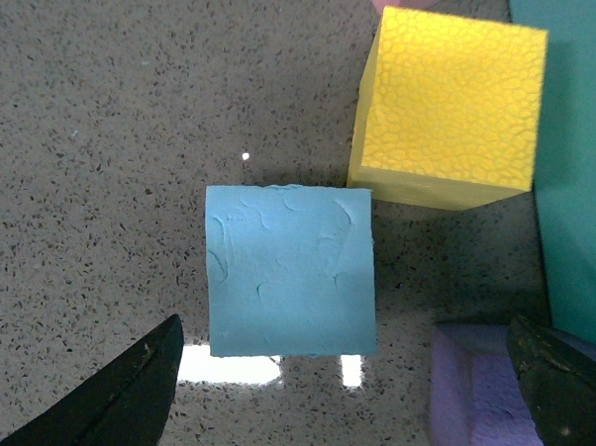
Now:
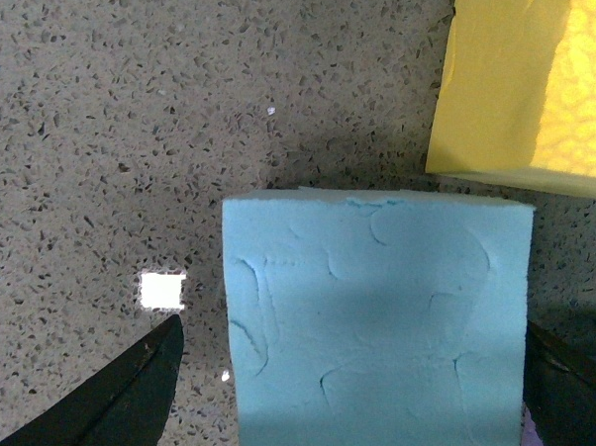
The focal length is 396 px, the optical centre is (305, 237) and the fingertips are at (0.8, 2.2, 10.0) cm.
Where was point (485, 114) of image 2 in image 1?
[357, 147]
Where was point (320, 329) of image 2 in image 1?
[257, 257]
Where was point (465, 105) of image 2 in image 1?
[355, 146]
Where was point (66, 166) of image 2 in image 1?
[112, 191]
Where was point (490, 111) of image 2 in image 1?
[358, 145]
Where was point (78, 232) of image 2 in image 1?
[115, 234]
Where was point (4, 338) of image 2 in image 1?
[55, 309]
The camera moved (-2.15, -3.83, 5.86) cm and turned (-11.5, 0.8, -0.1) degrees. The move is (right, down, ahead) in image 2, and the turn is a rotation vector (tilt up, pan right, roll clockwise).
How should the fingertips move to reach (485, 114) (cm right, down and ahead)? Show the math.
Match in image 1: (357, 147)
Lens distortion: small
With the camera's turn undone = (357, 147) rotated by (11.5, -0.8, 0.1) degrees = (355, 59)
Parallax in x = 355 - 485 = -130 px
Pixels from centre = 355 - 305 = 50 px
Depth = (focal length * move right - pixels from centre * move ahead) / parallax = (396 * (-2.15) - 50 * 5.86) / (-130) = (-851.4 - 293) / (-130) = -1144.4 / (-130) = 8.8 cm
Right of the camera = (x - centre x) * depth / focal length = (485 - 305) * 8.8 / 396 = 4.0 cm
Down from the camera = (y - centre y) * depth / focal length = (114 - 237) * 8.8 / 396 = -2.7 cm
From the fingertips = (right, down, depth) - fingertips = (4.0, -2.7, 8.8) - (0.8, 2.2, 10.0) = (3.2, -4.9, -1.2) cm
Between the fingers? no
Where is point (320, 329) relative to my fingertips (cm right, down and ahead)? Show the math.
Match in image 1: (257, 257)
Lens distortion: small
With the camera's turn undone = (257, 257) rotated by (11.5, -0.8, 0.1) degrees = (251, 177)
Parallax in y = 177 - 329 = -152 px
Pixels from centre = 177 - 237 = -60 px
Depth = (focal length * move down - pixels from centre * move ahead) / parallax = (396 * (-3.83) - (-60) * 5.86) / (-152) = (-1516.68 - (-351.6)) / (-152) = -1165.08 / (-152) = 7.7 cm
Right of the camera = (x - centre x) * depth / focal length = (320 - 305) * 7.7 / 396 = 0.3 cm
Down from the camera = (y - centre y) * depth / focal length = (329 - 237) * 7.7 / 396 = 1.8 cm
From the fingertips = (right, down, depth) - fingertips = (0.3, 1.8, 7.7) - (0.8, 2.2, 10.0) = (-0.5, -0.4, -2.3) cm
Between the fingers? maybe
